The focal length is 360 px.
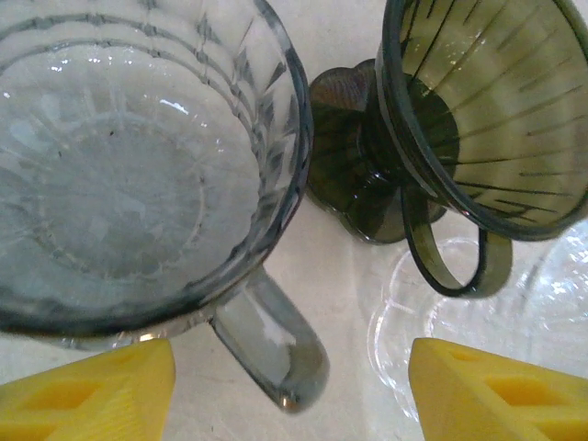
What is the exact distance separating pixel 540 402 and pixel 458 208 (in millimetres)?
57

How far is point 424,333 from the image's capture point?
194mm

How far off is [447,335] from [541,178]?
0.330 ft

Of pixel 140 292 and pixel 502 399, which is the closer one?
pixel 502 399

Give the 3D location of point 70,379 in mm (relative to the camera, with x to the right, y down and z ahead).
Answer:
(-43, 31, 70)

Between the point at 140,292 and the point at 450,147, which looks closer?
the point at 140,292

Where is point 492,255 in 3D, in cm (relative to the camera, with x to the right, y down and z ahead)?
(6.6, 1.1, 11.5)

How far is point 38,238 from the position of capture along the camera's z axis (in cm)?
13.1

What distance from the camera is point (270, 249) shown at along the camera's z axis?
72 millimetres

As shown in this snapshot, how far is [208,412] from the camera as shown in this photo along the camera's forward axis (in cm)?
14.8

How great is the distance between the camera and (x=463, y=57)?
0.154 metres

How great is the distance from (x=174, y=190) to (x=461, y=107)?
0.447ft

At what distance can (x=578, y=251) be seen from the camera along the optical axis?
0.831 feet

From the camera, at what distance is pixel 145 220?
147 millimetres

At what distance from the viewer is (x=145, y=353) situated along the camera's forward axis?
8.0 cm

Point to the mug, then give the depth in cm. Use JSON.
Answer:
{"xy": [138, 175], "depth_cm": 14.9}

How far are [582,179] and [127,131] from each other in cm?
17.6
